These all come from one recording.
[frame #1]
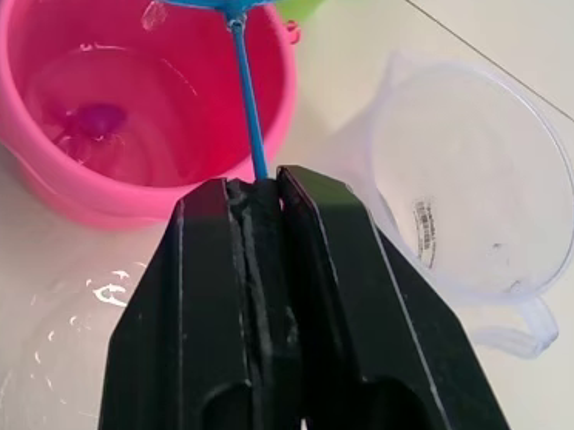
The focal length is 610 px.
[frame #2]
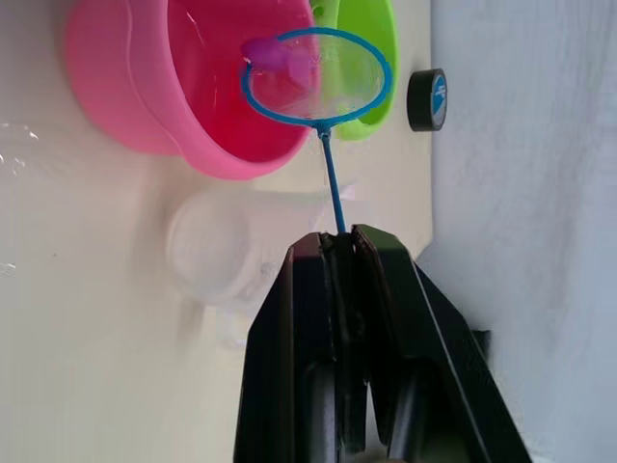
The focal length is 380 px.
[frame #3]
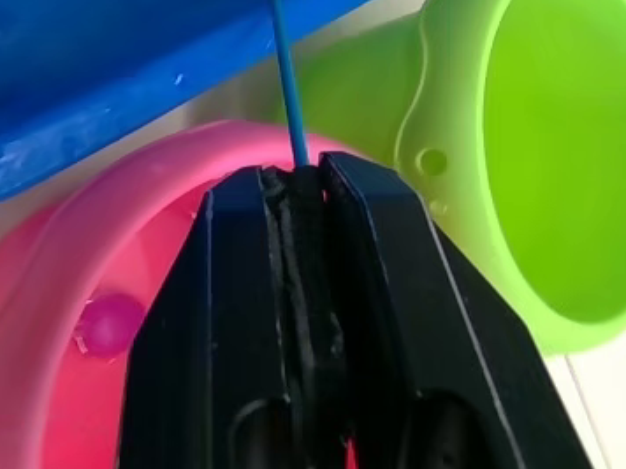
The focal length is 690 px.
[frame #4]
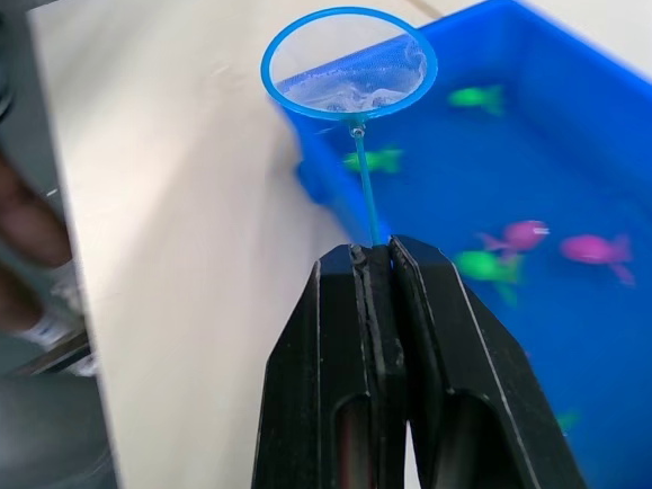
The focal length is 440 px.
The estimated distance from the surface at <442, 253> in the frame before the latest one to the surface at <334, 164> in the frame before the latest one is 2.1 cm.
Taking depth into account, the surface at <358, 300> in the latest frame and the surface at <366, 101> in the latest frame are 12.6 cm apart.
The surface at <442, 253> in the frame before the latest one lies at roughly 7.0 cm from the camera.
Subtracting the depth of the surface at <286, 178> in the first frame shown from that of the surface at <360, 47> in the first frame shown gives 26.9 cm.
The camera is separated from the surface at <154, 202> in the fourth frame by 34.3 cm.
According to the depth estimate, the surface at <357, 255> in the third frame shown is 7.1 cm from the camera.
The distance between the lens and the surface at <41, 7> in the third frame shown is 17.9 cm.
